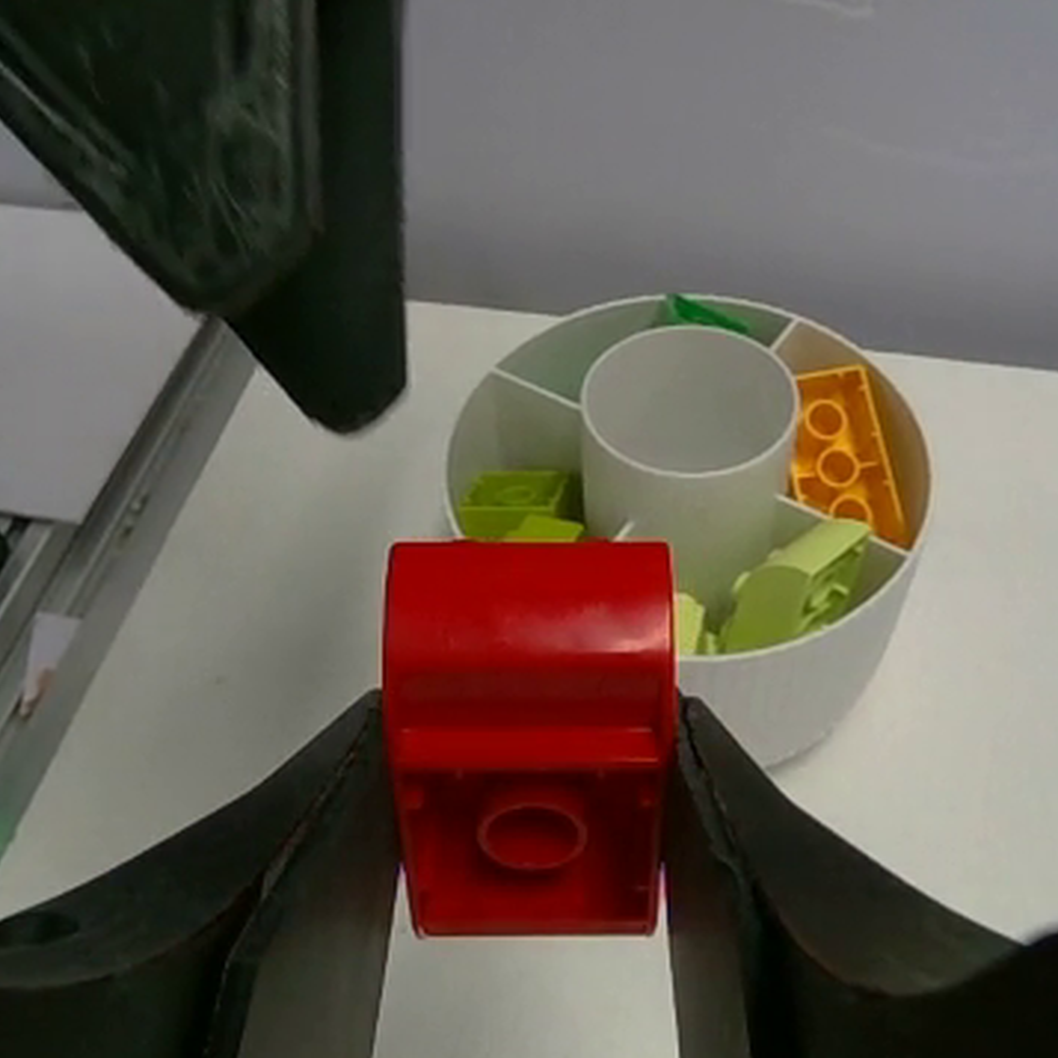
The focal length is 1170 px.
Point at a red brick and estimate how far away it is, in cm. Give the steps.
Position in the image: (526, 644)
Edge pixels: (386, 739), (674, 739)
Apparent size = 674 - 386 = 288 px
Actual size ≈ 3.2 cm
Depth = focal length · actual size / apparent size = 1170 · 3.2 / 288 = 13.0 cm
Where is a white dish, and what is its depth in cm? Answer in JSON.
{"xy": [837, 662], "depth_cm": 33.0}
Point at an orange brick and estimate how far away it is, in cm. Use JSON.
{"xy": [846, 446], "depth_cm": 37.6}
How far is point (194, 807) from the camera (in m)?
0.39
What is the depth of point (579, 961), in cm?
35.6
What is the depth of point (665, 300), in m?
0.39
